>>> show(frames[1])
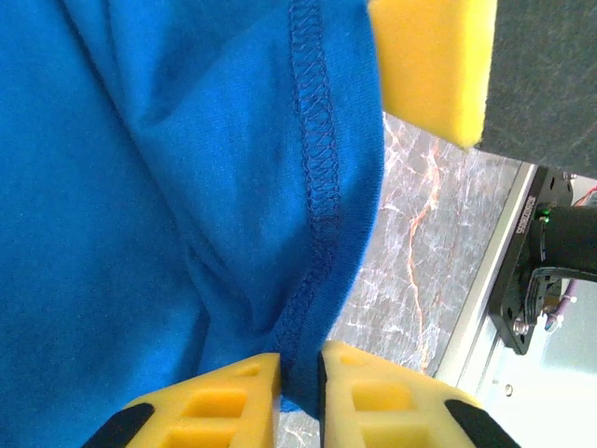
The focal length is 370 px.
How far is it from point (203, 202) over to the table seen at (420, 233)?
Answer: roughly 153 millimetres
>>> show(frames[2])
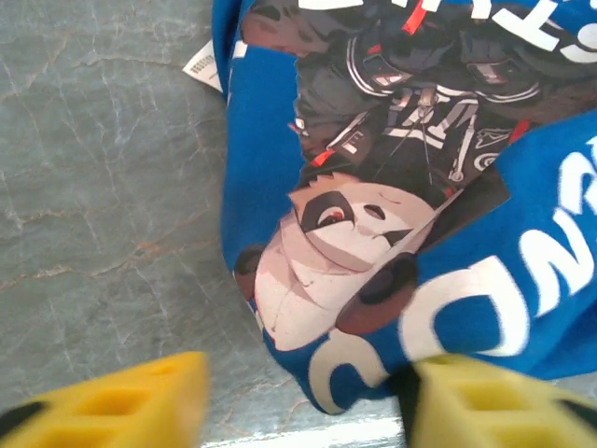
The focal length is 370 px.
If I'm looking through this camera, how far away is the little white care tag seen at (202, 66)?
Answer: roughly 194 millimetres
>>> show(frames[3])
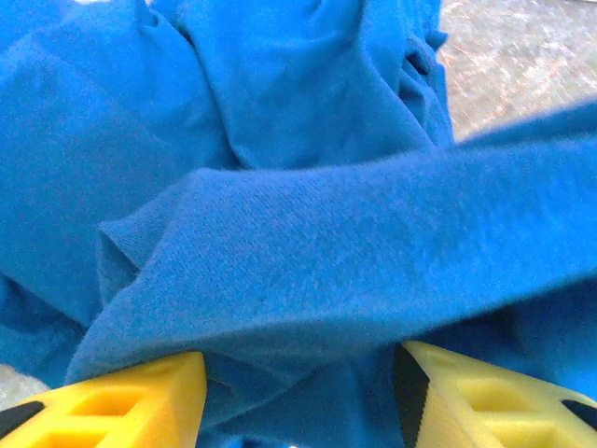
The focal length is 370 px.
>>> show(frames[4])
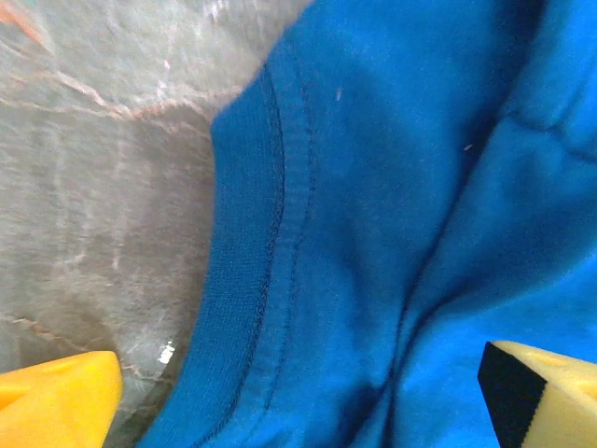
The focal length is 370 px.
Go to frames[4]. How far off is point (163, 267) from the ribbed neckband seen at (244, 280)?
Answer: roughly 21 millimetres
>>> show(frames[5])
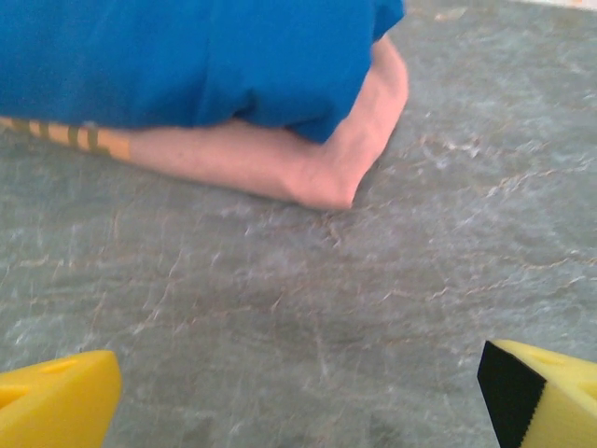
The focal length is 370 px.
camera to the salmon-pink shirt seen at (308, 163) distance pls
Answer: roughly 186 millimetres
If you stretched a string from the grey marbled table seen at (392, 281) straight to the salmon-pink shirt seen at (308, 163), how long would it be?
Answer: roughly 72 millimetres
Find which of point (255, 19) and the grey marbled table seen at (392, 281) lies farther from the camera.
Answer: the grey marbled table seen at (392, 281)
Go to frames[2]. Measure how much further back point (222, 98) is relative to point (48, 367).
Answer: roughly 36 millimetres
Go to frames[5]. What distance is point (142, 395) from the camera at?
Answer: roughly 152 millimetres
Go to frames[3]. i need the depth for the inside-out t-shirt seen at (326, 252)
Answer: roughly 67 millimetres
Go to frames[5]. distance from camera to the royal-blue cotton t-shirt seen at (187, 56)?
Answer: roughly 165 millimetres
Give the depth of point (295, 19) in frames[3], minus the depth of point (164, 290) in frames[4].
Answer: 183 millimetres
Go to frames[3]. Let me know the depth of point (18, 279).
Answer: roughly 161 millimetres
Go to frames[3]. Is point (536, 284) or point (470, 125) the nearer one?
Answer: point (536, 284)
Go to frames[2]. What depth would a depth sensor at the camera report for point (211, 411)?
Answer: roughly 169 millimetres
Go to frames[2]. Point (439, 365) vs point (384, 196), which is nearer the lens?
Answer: point (439, 365)
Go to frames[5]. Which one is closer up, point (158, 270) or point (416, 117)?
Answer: point (158, 270)
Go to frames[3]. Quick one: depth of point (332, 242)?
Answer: roughly 67 millimetres
